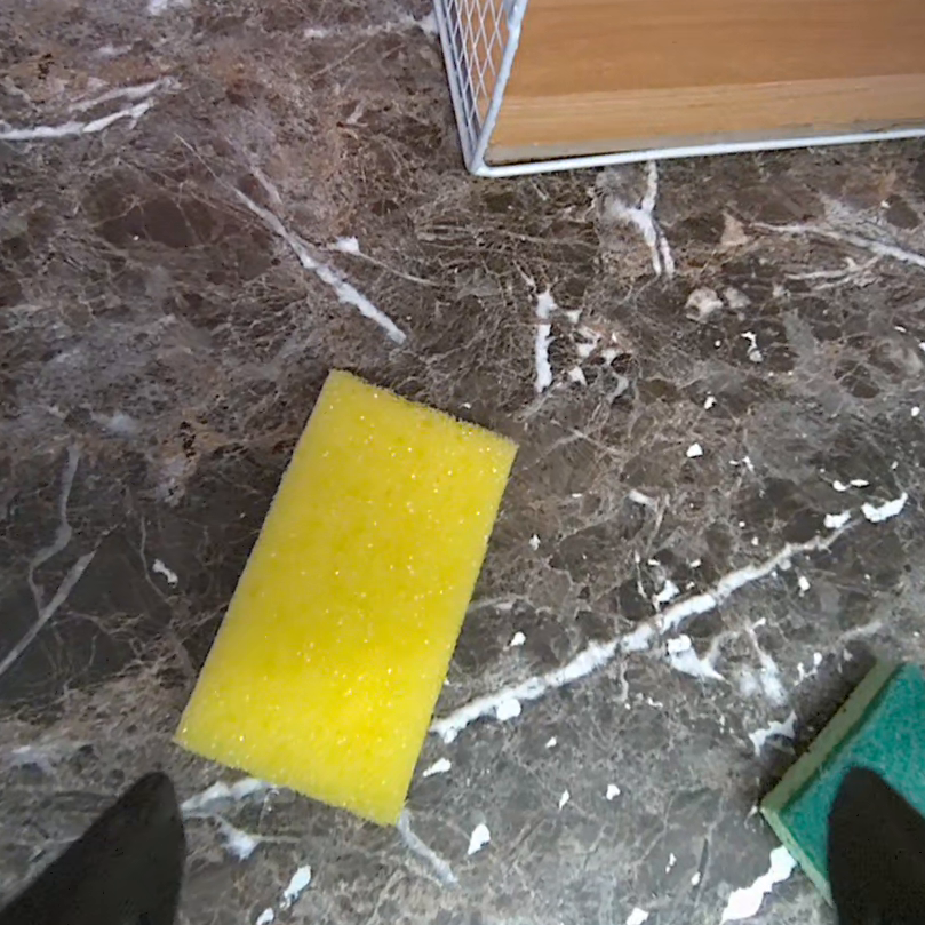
Question: How much is the width of the yellow sponge at pixel (319,684), in cm?
Answer: 6.7cm

Question: Guess how far the yellow sponge at pixel (319,684) is from the lens. In cm, please.
Answer: 22.8cm

